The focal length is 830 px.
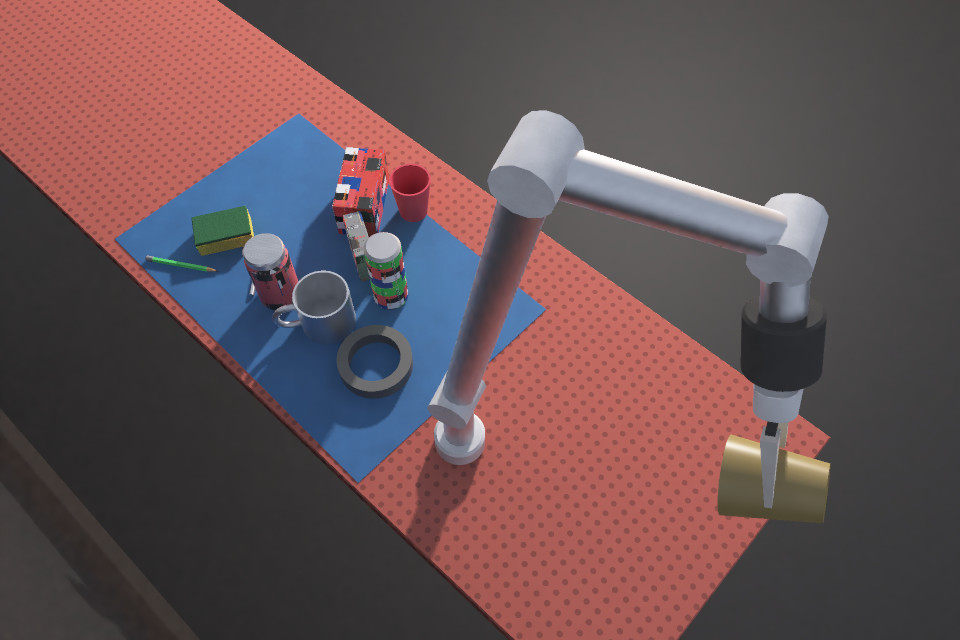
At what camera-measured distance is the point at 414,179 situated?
4.377ft

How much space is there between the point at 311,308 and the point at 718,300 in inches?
54.31

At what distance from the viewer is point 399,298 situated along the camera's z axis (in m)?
1.243

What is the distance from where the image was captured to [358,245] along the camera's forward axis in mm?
1245

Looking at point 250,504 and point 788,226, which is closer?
point 788,226

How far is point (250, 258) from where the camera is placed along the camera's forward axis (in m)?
1.169

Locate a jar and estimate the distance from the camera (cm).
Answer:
(270, 270), 117.8 cm

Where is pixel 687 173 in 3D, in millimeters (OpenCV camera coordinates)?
(633, -447, 2527)

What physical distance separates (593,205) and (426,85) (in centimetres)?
222.8

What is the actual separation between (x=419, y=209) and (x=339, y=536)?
97.1 cm

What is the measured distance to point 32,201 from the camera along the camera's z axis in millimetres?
2486

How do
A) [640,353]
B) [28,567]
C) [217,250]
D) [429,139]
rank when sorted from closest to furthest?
[28,567], [640,353], [217,250], [429,139]

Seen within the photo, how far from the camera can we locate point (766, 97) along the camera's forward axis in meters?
2.688

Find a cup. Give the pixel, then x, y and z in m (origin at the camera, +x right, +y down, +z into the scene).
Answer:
(790, 487), at (0.302, 0.163, 0.807)

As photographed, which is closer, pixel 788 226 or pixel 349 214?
pixel 788 226

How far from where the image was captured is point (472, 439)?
1121mm

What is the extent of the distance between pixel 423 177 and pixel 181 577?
1.180m

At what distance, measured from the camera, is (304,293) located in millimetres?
1227

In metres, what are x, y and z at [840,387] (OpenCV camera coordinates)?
(0.938, 0.176, 2.155)
